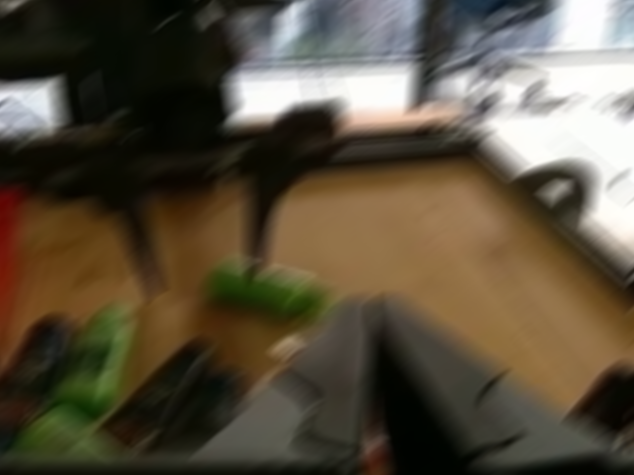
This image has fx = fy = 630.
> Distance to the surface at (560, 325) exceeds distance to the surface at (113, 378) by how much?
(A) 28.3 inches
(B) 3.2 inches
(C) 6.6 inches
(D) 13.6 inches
(B) 3.2 inches
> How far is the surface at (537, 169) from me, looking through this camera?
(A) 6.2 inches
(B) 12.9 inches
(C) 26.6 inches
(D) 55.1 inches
(C) 26.6 inches
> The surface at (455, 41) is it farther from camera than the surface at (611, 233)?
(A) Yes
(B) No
(A) Yes
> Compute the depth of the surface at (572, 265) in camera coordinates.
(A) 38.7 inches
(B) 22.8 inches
(B) 22.8 inches
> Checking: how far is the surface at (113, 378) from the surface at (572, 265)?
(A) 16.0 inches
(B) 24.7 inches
(A) 16.0 inches
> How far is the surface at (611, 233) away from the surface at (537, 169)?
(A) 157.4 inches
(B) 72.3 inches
(B) 72.3 inches
